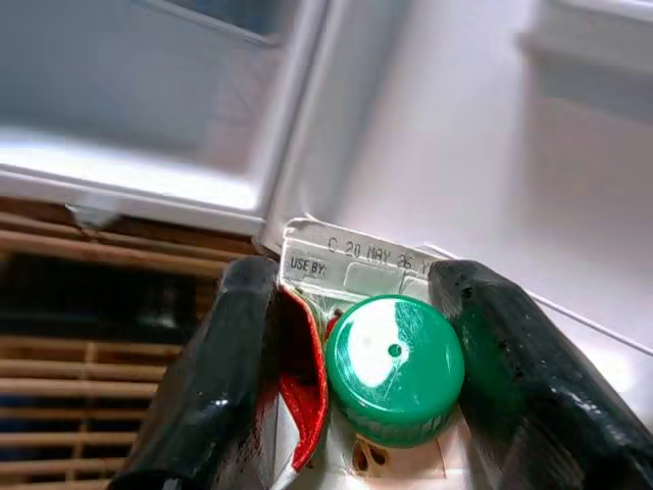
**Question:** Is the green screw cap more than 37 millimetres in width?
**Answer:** No

